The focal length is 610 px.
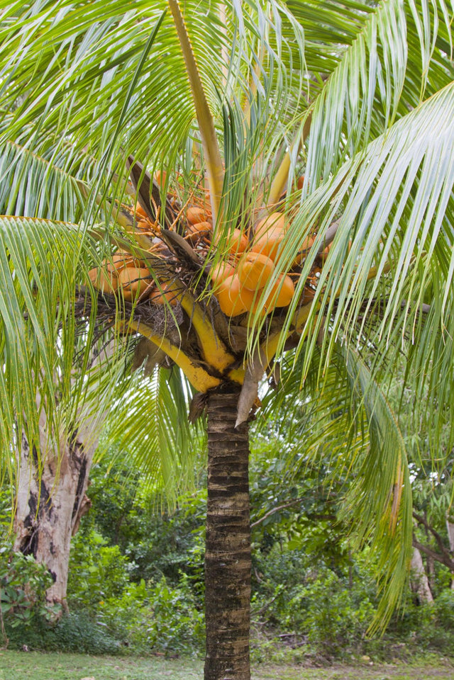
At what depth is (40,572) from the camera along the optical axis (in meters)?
5.50

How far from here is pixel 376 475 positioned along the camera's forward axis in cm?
323

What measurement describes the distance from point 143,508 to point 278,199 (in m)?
6.98

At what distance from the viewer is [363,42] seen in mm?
2041

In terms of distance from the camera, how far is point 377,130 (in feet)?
8.41

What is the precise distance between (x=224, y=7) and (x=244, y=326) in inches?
66.8

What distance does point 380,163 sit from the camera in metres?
1.44

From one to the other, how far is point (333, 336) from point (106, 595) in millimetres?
6792

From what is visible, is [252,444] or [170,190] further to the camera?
[252,444]

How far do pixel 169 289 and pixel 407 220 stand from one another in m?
0.92

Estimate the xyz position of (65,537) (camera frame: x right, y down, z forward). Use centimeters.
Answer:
(-159, 194, 600)

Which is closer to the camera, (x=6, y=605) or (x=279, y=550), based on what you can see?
(x=6, y=605)

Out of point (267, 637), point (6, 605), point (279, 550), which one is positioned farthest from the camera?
point (279, 550)

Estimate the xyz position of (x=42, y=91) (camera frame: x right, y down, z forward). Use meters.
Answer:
(-0.54, -0.73, 1.80)

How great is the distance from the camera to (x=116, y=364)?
3168 millimetres

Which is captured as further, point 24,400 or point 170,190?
point 170,190

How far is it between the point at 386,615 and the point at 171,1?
317 centimetres

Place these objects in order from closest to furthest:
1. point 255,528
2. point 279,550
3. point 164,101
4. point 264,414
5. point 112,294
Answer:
1. point 164,101
2. point 112,294
3. point 264,414
4. point 255,528
5. point 279,550

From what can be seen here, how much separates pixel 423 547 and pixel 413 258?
177 inches

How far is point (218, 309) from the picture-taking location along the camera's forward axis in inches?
97.5

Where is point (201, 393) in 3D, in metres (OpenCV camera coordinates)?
(-0.12, 0.24, 2.79)

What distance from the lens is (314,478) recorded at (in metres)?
5.90

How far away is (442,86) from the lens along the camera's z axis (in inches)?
88.3
